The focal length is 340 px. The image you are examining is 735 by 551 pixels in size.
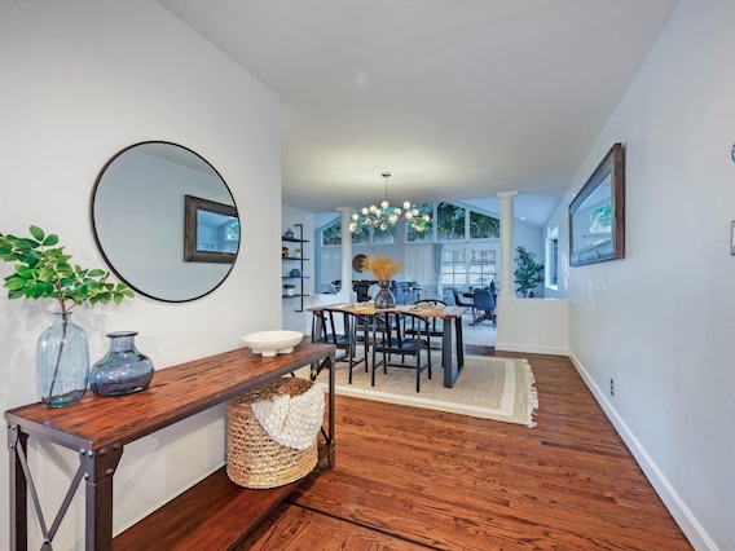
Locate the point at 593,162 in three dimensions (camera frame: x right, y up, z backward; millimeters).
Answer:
(2199, 1103, -3267)

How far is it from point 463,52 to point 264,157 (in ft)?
4.43

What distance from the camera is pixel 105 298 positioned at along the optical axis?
1191 millimetres

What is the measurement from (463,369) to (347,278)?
311cm

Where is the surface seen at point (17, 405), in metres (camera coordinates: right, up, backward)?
(-1.15, -0.43, -1.14)

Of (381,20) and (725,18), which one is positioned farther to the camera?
(381,20)

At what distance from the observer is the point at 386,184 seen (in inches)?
186

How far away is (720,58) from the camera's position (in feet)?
4.06

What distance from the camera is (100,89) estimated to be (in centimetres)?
137

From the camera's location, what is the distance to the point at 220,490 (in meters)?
1.70

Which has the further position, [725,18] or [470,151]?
[470,151]

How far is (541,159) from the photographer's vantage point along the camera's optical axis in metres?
3.70

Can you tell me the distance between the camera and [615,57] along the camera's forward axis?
1.93 m

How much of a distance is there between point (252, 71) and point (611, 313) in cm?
309

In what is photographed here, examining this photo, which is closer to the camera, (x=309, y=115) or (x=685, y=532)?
(x=685, y=532)

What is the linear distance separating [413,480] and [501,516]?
1.53ft

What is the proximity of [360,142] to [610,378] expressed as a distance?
115 inches

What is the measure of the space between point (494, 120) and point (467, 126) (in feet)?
0.71

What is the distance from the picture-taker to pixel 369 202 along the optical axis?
5991mm

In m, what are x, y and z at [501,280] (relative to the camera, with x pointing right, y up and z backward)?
(2.07, -0.07, -5.21)

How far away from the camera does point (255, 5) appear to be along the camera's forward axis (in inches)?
62.4

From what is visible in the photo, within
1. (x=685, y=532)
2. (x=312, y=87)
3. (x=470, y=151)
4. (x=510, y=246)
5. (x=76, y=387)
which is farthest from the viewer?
(x=510, y=246)

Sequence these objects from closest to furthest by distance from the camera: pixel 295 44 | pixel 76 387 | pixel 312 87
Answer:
pixel 76 387 → pixel 295 44 → pixel 312 87
